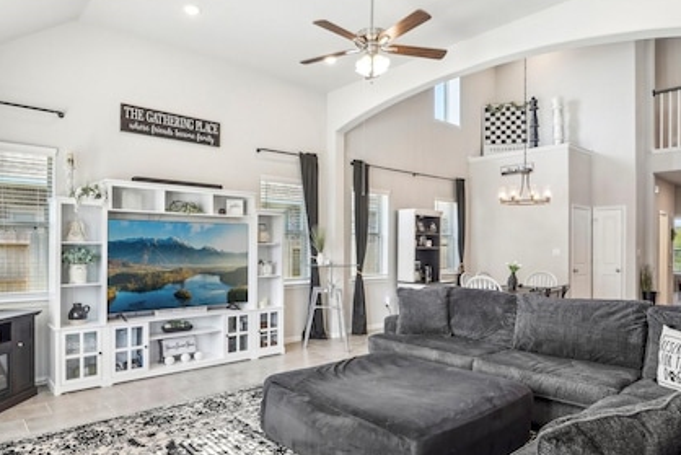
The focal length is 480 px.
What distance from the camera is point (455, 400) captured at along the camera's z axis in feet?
8.90

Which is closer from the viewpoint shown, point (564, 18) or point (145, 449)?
point (145, 449)

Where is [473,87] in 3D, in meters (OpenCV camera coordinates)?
(2.41, -2.57, 9.13)

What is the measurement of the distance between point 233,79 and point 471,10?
2.81 meters

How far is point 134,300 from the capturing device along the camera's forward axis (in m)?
4.61

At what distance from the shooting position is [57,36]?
177 inches

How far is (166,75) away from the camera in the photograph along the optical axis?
5.25 m

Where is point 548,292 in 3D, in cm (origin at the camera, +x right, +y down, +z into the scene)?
(270, 87, 647)

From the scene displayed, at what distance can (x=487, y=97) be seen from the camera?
31.0ft

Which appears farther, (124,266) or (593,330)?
(124,266)

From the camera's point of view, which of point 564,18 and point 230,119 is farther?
point 230,119

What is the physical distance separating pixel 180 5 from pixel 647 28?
3971 mm

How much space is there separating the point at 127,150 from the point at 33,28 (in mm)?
1343

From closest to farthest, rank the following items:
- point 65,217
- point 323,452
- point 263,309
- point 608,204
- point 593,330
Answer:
point 323,452
point 593,330
point 65,217
point 263,309
point 608,204

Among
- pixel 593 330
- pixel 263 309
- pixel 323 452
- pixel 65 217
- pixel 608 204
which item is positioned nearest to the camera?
pixel 323 452

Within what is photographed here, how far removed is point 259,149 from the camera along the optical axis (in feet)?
19.8

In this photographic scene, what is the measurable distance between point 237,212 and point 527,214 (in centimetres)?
528

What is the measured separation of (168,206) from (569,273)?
247 inches

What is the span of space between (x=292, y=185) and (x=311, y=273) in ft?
4.02

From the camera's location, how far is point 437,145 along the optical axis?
8.43m

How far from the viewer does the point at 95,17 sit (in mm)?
4571

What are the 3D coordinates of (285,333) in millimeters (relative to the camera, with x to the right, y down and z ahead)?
(-758, 1434, 6322)

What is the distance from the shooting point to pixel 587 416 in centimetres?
130
